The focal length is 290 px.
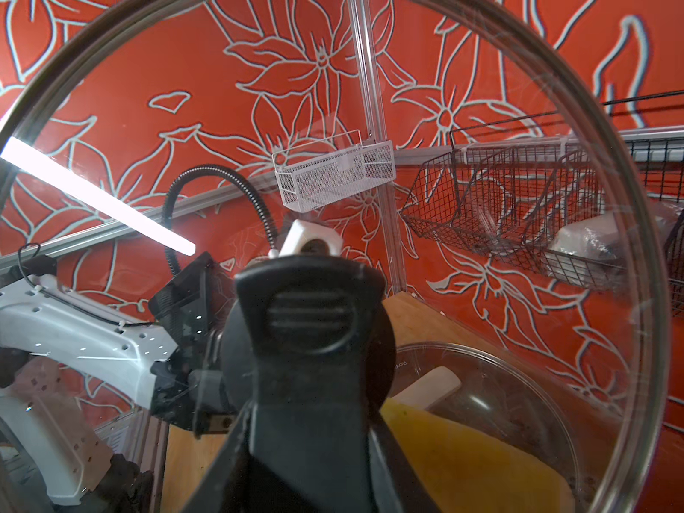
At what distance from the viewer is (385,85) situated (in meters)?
0.733

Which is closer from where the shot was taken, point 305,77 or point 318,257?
point 318,257

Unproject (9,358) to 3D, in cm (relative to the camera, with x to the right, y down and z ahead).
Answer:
(-36.3, 10.5, 27.5)

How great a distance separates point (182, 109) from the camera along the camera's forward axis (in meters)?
0.589

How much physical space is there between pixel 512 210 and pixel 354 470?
0.573m

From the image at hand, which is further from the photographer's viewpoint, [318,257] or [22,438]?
[22,438]

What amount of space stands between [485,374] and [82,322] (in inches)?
22.71

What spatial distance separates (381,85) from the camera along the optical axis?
74.8 centimetres

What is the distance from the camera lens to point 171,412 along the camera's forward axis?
11.11 inches

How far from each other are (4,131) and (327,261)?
0.143 metres

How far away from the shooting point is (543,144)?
459 mm

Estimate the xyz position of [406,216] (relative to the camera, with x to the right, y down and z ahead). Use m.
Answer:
(0.174, -0.107, 0.828)

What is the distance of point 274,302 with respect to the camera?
72mm

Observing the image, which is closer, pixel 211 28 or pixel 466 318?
pixel 211 28

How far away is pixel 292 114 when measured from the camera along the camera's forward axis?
2.301 ft

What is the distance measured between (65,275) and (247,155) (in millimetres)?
471

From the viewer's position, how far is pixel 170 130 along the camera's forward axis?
0.588m

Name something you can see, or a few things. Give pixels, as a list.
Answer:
- knob (308, 319)
